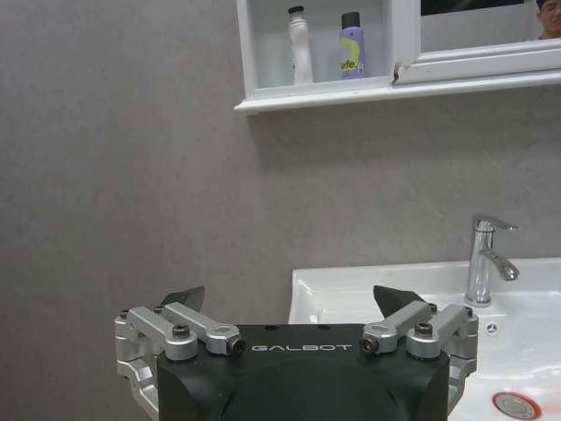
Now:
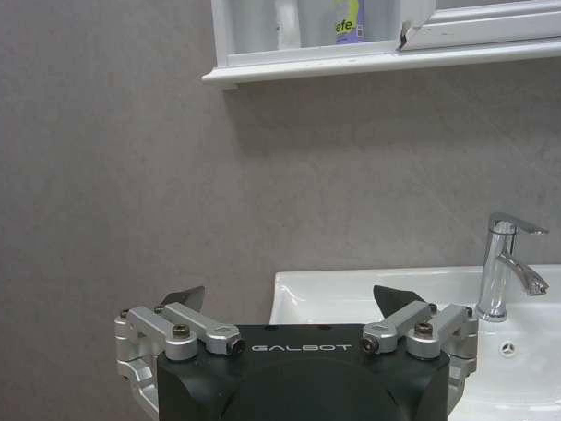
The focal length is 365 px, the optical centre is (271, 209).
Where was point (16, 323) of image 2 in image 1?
[63, 320]
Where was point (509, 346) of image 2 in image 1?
[493, 326]
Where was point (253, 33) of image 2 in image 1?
[272, 69]
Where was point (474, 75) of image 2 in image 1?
[456, 100]
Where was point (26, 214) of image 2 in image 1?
[76, 223]
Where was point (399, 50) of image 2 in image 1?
[392, 84]
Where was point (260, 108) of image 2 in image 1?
[278, 130]
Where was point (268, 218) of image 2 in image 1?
[285, 223]
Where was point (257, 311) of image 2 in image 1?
[278, 304]
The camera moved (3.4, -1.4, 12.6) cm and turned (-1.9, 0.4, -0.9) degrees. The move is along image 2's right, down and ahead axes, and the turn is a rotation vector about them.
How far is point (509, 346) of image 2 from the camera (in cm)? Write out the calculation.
Match in image 1: (493, 326)
Lens distortion: small
Without the rotation = (493, 326) rotated by (1.9, -0.4, 0.9) degrees = (486, 316)
Disparity in y = 316 - 346 = -30 px
Pixels from centre = 316 - 209 = 107 px
Depth = (focal length * move down - pixels from centre * move ahead) / disparity = (365 * (-1.4) - 107 * 12.6) / (-30) = (-511 - 1348.2) / (-30) = -1859.2 / (-30) = 62.0 cm
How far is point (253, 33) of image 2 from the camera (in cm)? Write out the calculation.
Match in image 1: (272, 69)
Lens distortion: small
Without the rotation = (272, 69) rotated by (1.9, -0.4, 0.9) degrees = (272, 55)
Disparity in y = 55 - 33 = 22 px
Pixels from centre = 55 - 209 = -154 px
Depth = (focal length * move down - pixels from centre * move ahead) / disparity = (365 * (-1.4) - (-154) * 12.6) / 22 = (-511 - (-1940.4)) / 22 = 1429.4 / 22 = 65.0 cm
